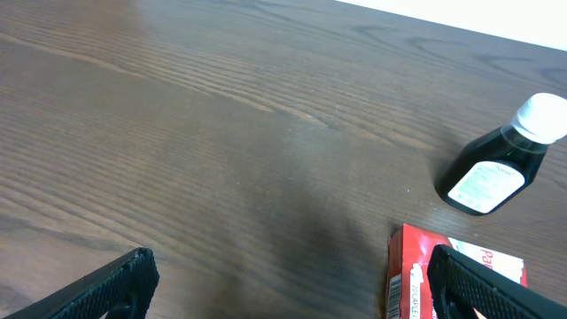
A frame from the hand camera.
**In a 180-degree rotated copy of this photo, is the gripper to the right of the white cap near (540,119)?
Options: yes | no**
yes

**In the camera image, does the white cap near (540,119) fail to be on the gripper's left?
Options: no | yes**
yes

